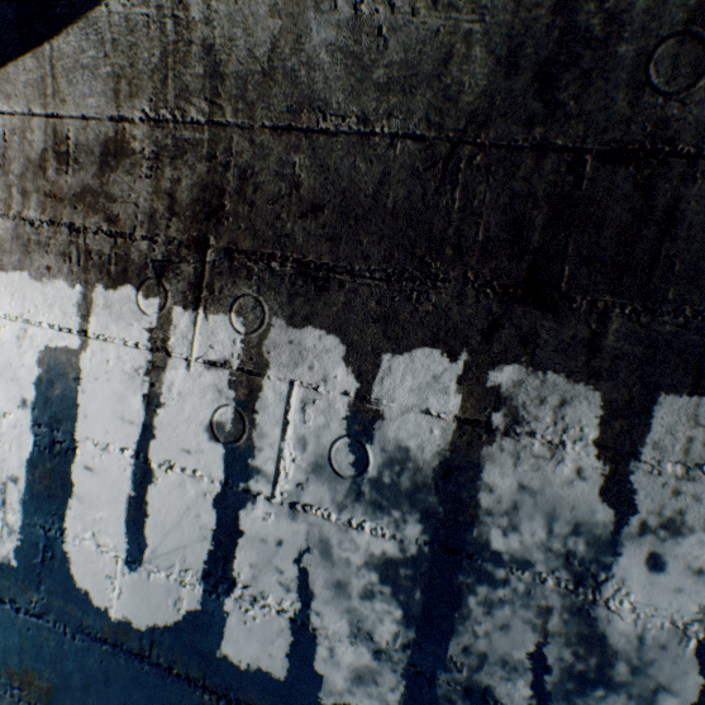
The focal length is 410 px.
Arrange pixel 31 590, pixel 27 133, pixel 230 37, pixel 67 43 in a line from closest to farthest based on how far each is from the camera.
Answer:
pixel 230 37 < pixel 67 43 < pixel 27 133 < pixel 31 590

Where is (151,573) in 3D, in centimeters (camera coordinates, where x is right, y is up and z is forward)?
(-62, -69, 130)

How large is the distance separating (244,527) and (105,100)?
1341 mm

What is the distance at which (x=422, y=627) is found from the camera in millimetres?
1069

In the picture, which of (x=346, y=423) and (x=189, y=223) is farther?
(x=189, y=223)

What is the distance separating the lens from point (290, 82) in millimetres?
1042

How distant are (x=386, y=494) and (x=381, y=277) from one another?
567mm

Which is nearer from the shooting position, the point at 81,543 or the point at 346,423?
the point at 346,423

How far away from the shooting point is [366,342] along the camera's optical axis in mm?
1065

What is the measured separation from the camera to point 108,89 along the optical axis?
1209 millimetres

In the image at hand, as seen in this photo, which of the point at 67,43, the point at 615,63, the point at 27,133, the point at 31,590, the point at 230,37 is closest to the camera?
the point at 615,63

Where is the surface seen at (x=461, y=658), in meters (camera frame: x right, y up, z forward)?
(0.28, -0.77, 1.05)

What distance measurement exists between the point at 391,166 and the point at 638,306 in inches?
26.3

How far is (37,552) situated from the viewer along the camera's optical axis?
1430mm

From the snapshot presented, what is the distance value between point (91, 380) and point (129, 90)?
891mm

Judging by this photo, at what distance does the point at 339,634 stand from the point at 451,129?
53.1 inches

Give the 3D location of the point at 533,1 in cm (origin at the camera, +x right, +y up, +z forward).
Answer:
(39, 75, 83)

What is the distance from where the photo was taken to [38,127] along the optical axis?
1315 mm

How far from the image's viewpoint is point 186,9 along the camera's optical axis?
3.50ft

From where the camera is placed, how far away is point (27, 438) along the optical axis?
4.64 feet

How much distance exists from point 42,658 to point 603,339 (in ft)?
6.62

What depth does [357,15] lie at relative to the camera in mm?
947

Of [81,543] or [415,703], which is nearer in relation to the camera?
[415,703]
